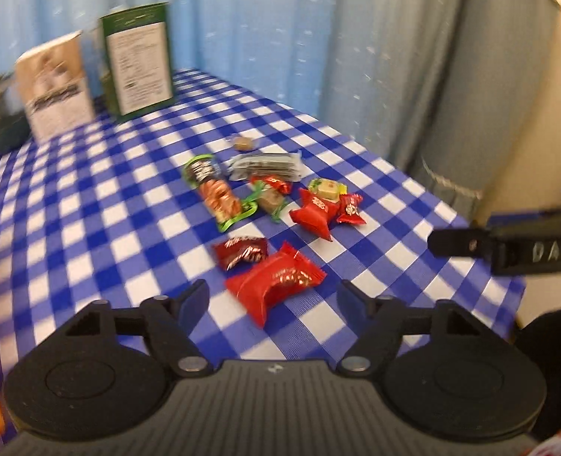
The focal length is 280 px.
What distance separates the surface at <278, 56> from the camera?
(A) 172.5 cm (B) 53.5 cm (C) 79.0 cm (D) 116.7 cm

C

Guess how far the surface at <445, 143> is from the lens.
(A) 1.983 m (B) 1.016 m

B

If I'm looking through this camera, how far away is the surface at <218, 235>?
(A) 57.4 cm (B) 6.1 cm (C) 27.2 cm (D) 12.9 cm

C

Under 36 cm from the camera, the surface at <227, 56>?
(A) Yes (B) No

B

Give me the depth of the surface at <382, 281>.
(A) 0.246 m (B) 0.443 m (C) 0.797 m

A

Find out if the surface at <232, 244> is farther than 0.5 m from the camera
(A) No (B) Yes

A

